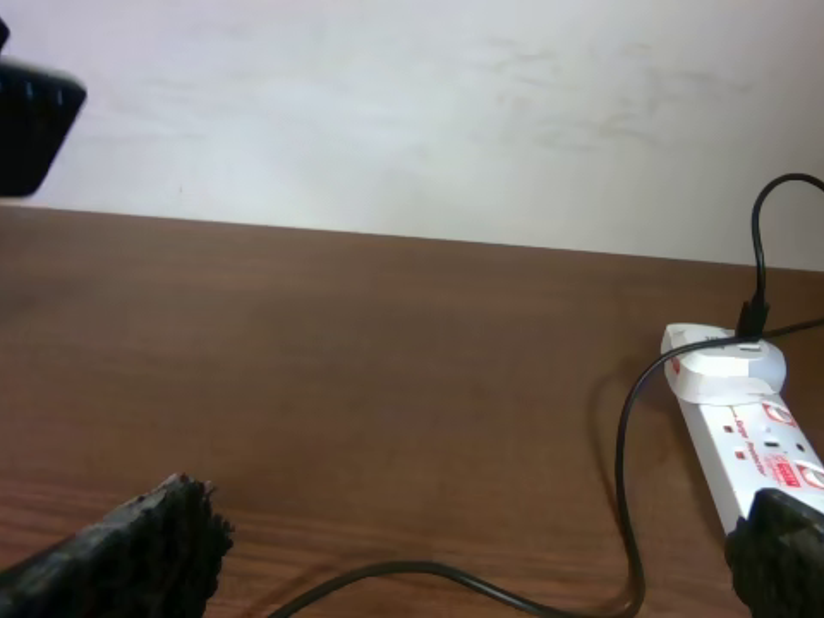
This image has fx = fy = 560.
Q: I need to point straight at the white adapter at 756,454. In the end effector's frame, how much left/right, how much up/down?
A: The gripper should go 0.157 metres to the right and 0.138 metres down.
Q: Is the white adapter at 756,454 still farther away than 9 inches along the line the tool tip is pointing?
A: No.
